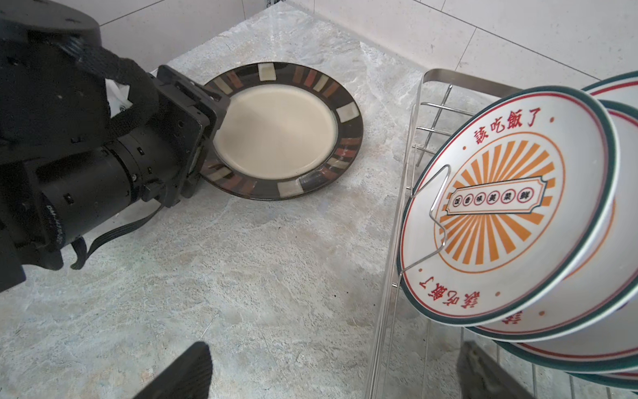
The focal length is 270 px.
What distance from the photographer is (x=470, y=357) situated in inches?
3.24

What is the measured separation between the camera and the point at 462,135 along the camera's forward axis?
0.880ft

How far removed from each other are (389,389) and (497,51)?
464 mm

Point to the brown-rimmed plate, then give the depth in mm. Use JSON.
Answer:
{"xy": [276, 133], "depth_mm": 360}

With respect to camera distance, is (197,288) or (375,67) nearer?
(197,288)

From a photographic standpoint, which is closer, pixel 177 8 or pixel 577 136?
pixel 577 136

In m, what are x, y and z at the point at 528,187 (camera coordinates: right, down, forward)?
(0.146, -0.007, 0.187)

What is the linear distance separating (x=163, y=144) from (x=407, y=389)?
0.28m

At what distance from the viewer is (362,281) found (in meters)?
0.28

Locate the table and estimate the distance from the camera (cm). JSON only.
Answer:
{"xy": [246, 277], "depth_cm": 27.4}

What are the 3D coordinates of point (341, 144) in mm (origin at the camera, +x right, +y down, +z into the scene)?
(28, -63, 340)

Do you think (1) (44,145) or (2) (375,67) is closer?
(1) (44,145)

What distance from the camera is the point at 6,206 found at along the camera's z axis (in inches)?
6.01

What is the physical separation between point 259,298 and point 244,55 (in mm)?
370

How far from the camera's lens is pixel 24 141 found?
0.465 ft

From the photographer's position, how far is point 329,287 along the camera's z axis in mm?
274

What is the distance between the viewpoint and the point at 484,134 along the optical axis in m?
0.25

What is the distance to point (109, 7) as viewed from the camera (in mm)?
401

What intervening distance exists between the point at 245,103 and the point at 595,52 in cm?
46.6

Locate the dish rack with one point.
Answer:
(390,277)
